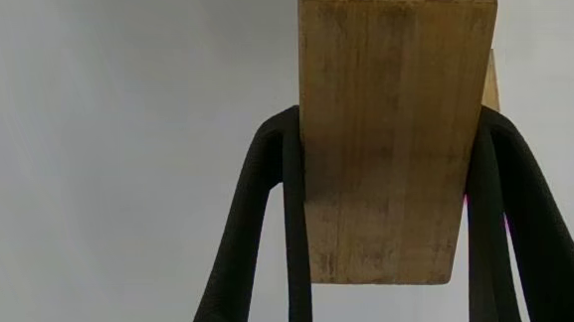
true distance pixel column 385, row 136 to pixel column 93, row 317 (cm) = 17
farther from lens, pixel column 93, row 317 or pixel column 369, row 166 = pixel column 93, row 317
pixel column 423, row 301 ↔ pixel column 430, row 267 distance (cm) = 12
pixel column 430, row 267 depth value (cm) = 13
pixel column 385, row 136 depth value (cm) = 12
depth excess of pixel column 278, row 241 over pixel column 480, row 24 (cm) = 13
